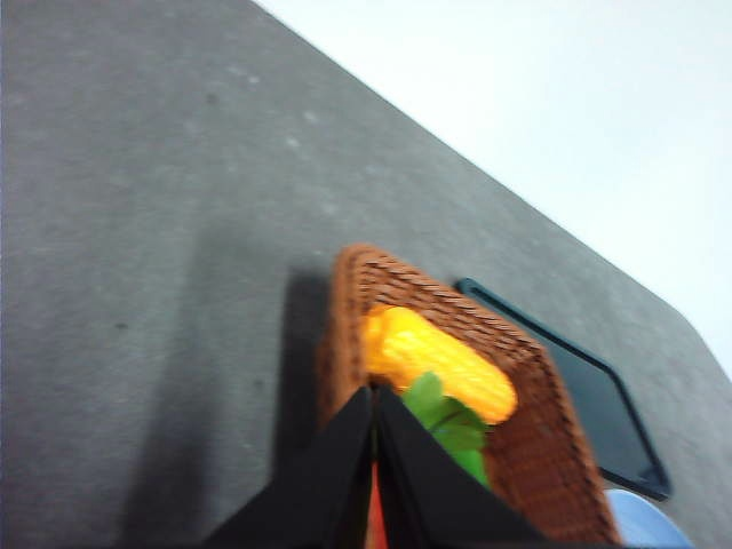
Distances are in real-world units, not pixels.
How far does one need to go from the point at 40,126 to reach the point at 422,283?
24.3 cm

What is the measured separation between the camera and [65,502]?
19.1 centimetres

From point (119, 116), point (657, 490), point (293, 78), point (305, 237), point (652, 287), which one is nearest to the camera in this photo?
point (119, 116)

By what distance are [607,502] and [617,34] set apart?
0.642 meters

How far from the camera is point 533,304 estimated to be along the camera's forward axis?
61.9 cm

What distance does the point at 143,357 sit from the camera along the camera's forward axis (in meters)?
0.249

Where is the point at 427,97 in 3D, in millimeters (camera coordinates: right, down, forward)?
(68, -257, 760)

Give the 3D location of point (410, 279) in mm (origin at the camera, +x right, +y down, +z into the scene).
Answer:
(19, 4, 331)

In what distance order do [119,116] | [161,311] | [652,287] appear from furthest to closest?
[652,287] → [119,116] → [161,311]

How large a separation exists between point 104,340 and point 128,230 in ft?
0.248

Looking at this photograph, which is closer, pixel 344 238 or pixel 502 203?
pixel 344 238

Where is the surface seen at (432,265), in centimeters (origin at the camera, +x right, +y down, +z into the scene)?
(5.2, -0.8, 51.2)

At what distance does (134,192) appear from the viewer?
0.314 m

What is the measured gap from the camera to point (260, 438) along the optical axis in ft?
0.860

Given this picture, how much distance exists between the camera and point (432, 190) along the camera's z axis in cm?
64.4

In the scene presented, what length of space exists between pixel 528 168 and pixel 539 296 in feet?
0.975

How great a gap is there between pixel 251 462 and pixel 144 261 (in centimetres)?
12.4

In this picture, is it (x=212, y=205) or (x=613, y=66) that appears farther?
(x=613, y=66)

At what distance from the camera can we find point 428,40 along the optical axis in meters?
0.703

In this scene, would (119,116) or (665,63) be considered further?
(665,63)

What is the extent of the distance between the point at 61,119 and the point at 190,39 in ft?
0.698

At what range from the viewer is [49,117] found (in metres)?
0.308

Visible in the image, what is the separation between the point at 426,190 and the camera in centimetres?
63.0
